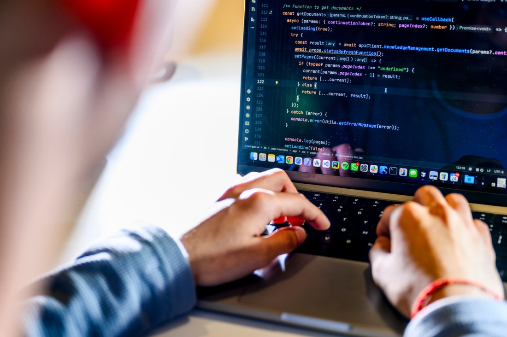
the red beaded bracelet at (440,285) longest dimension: 0.060 metres
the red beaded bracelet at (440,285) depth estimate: 0.489 metres
